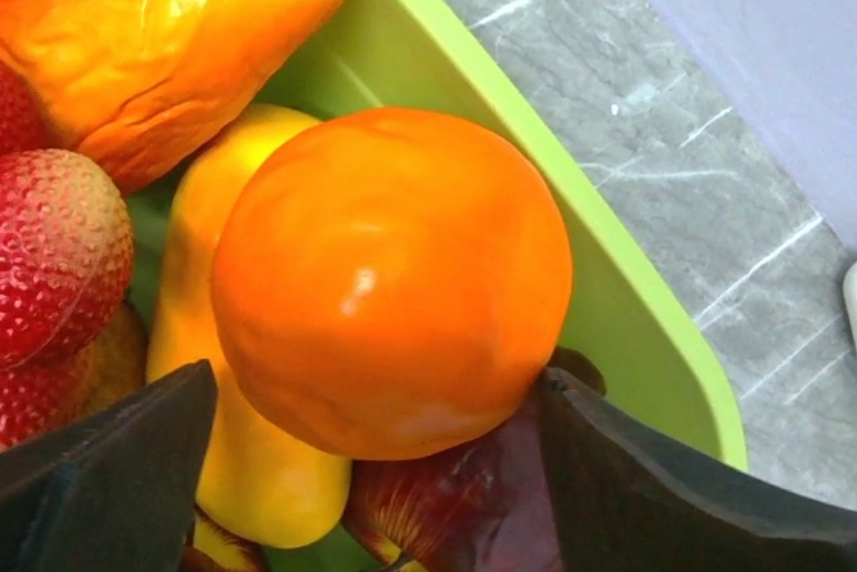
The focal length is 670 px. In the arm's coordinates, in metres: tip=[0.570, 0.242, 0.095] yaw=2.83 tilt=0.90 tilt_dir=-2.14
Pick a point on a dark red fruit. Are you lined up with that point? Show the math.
Dark red fruit: pixel (469, 523)
Going straight down, the gripper lands at: (369, 380)
Gap right in the picture ≈ 0.029 m
Gap up in the picture ≈ -0.039 m
Picture right, in the arm's axes = (cos(yaw), sin(yaw)) = (cos(2.83), sin(2.83)) = (-0.952, 0.307)
Picture up, in the arm's axes = (-sin(yaw), cos(yaw)) = (-0.307, -0.952)
Move = gap right × picture right + gap up × picture up = 0.029 × (-0.952, 0.307) + (-0.039) × (-0.307, -0.952) = (-0.016, 0.046) m
Goal = tip + move = (0.570, 0.242) + (-0.016, 0.046) = (0.554, 0.288) m
Distance to move = √((-0.016)² + 0.046²) = 0.049 m
Lined up (within 0.02 m)? 0.049 ≥ 0.02, so no
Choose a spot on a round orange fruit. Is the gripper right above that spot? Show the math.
Round orange fruit: pixel (393, 270)
Going straight down, the gripper lands at: (369, 380)
Gap right in the picture ≈ -0.005 m (as if seen from straight overhead; perspective puts the point's pixel right of the landing spot)
Gap up in the picture ≈ 0.024 m
Picture right, in the arm's axes = (cos(yaw), sin(yaw)) = (cos(2.83), sin(2.83)) = (-0.952, 0.307)
Picture up, in the arm's axes = (-sin(yaw), cos(yaw)) = (-0.307, -0.952)
Move = gap right × picture right + gap up × picture up = -0.005 × (-0.952, 0.307) + 0.024 × (-0.307, -0.952) = (-0.003, -0.024) m
Goal = tip + move = (0.570, 0.242) + (-0.003, -0.024) = (0.567, 0.218) m
Distance to move = √((-0.003)² + (-0.024)²) = 0.024 m
Lined up (within 0.02 m)? 0.024 ≥ 0.02, so no
